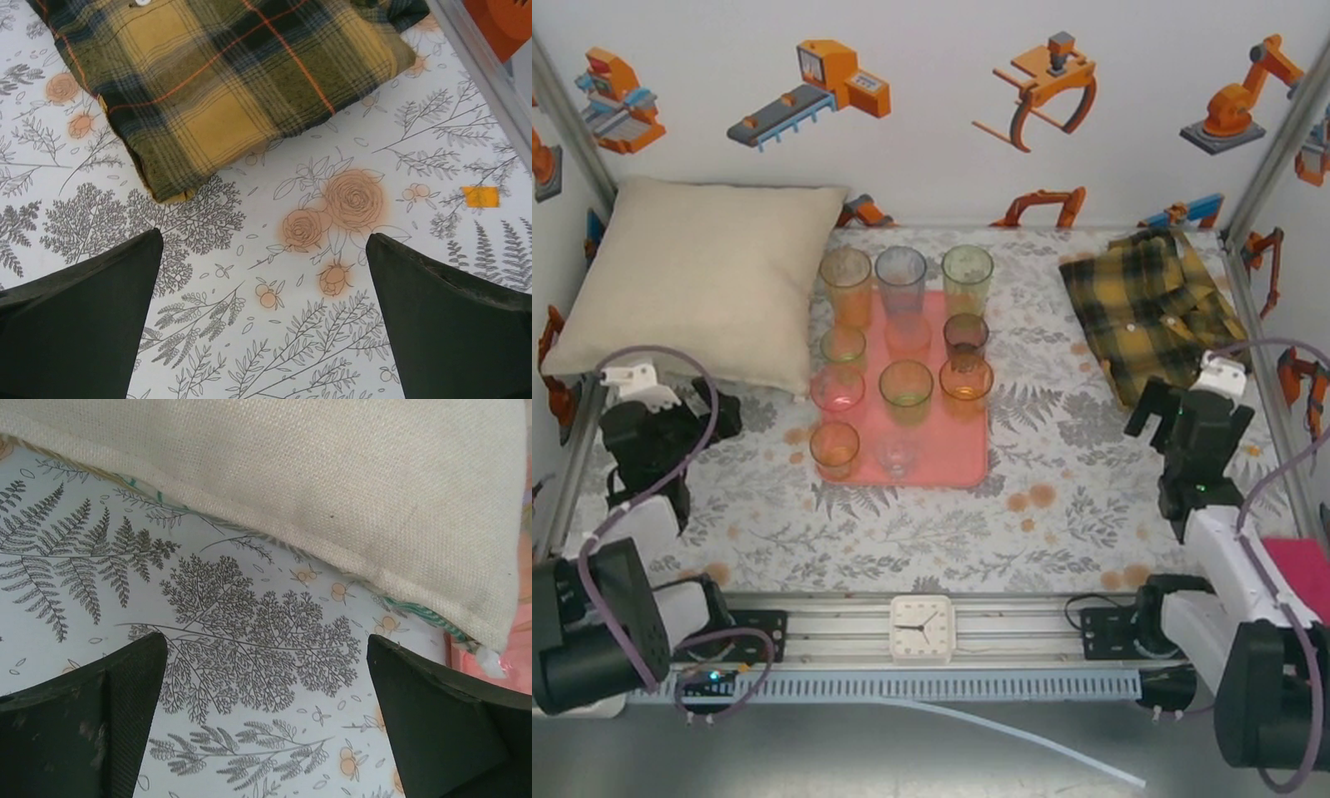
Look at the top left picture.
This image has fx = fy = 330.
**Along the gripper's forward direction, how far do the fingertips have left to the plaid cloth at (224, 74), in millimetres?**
About 122 millimetres

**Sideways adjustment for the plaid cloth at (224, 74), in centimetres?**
2.8 centimetres left

